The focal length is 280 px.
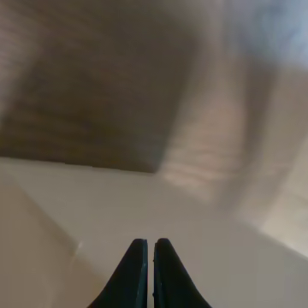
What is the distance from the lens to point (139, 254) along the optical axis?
0.08 m

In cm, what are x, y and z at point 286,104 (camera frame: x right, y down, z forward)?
(28.4, -10.8, 60.1)

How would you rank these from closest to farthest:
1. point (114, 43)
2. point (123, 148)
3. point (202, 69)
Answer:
point (114, 43)
point (123, 148)
point (202, 69)

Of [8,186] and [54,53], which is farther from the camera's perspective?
[54,53]

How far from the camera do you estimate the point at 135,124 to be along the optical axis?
0.860ft

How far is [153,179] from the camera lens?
0.31 meters

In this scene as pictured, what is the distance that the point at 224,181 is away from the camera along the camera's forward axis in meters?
0.51

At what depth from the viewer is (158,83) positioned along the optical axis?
26.4cm

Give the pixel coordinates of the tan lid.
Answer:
[233, 223]

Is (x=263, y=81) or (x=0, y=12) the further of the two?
(x=263, y=81)

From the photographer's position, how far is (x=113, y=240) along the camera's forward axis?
12.7 cm

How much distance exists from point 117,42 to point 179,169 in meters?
0.20

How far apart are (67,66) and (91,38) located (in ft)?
0.09

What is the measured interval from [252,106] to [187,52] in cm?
22.6

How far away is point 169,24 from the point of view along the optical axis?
0.798 feet

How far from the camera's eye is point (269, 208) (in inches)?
36.06

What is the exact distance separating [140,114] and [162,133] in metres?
0.05

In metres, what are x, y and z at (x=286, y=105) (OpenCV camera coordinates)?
(0.290, -0.107, 0.609)
